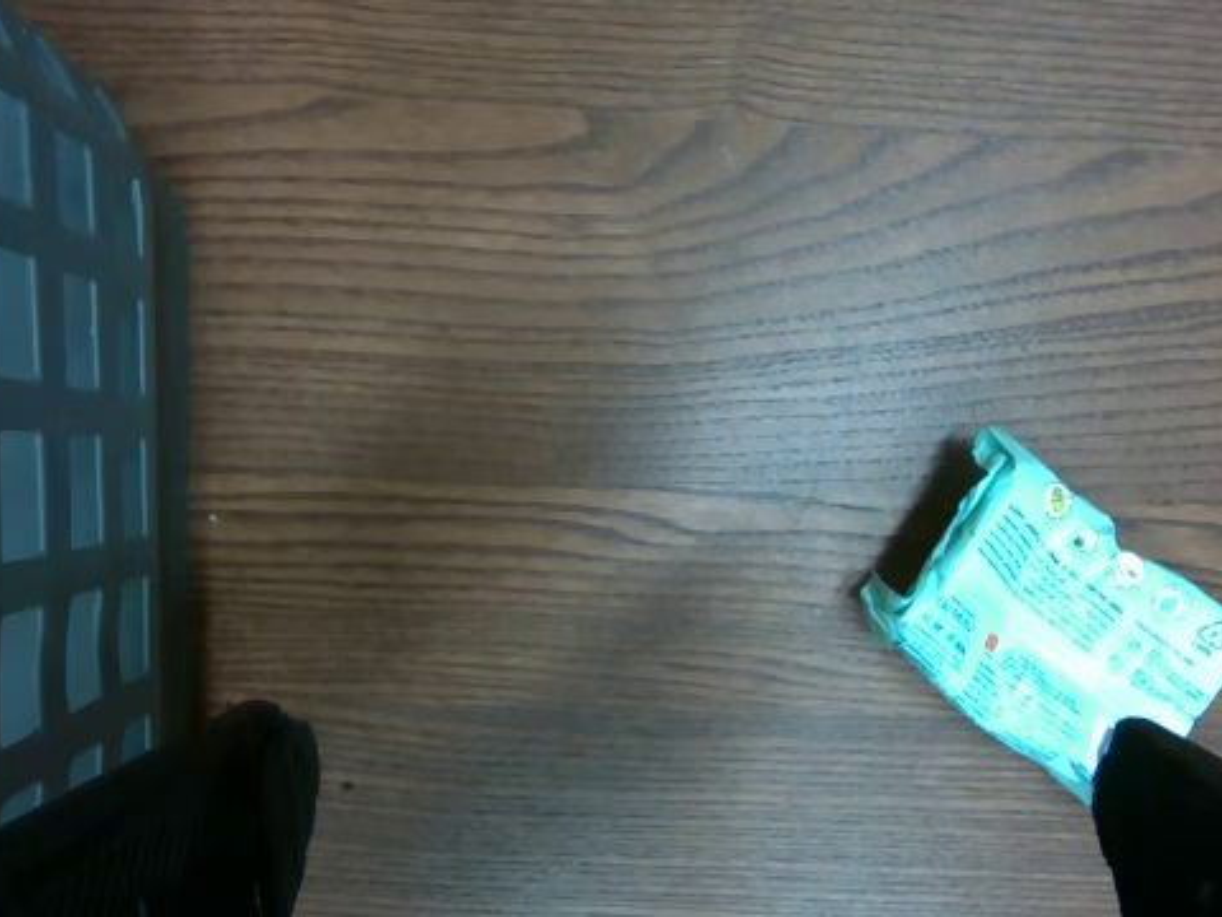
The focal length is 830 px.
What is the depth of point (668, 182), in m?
0.27
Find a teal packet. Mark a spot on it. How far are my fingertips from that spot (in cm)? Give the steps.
Where the fingertips would meet: at (689, 755), depth ≈ 9.5 cm
Teal packet: at (1060, 632), depth ≈ 25.0 cm
Forward = object depth - fingertip depth = 25.0 - 9.5 = 15.5 cm
Right of the fingertips ≈ 11.1 cm
Down from the fingertips ≈ 1.8 cm
Distance = sqrt(forward^2 + right^2 + down^2) = sqrt(15.5^2 + 11.1^2 + 1.8^2) = 19.1 cm
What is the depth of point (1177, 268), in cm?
27.5
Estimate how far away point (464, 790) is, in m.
0.27
